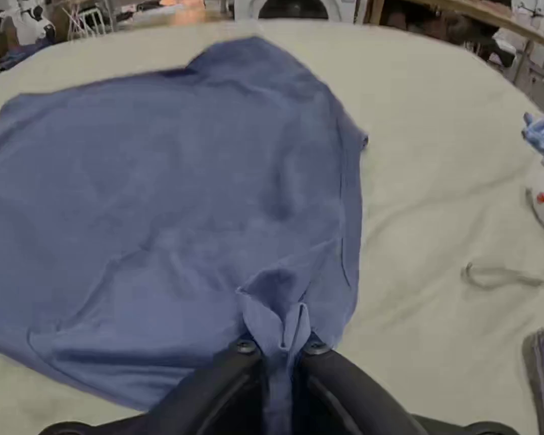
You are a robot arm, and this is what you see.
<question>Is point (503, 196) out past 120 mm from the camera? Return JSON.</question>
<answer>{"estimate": true}</answer>
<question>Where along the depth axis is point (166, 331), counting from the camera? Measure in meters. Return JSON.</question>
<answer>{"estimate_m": 0.145}</answer>
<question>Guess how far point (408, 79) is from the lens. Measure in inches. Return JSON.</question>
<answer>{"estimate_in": 18.7}</answer>
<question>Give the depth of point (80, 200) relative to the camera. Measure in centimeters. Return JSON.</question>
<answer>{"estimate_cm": 25.2}</answer>
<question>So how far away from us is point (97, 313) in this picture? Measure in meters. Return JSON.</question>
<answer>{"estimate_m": 0.176}</answer>
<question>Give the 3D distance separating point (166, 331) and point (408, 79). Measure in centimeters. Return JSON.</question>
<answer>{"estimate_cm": 56.7}</answer>
